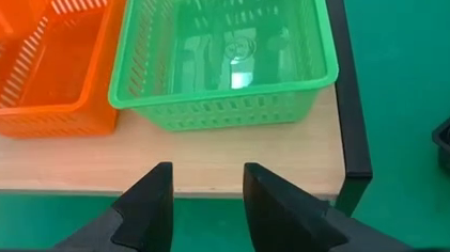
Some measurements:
Side of the gripper the green basket at (225,64) is on (as seen in the image): right
If the orange basket at (26,91) were picked up and set down at the green basket at (225,64), it would have traveled across the image to the right.
